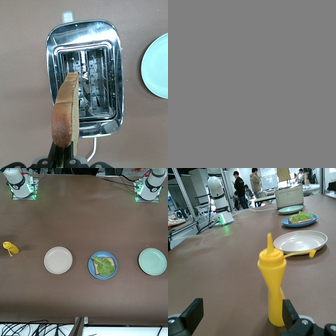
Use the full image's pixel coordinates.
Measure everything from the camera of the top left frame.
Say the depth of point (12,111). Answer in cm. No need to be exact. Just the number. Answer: 52
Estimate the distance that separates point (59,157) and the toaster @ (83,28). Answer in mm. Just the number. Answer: 239
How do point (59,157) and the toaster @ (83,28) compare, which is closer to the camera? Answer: point (59,157)
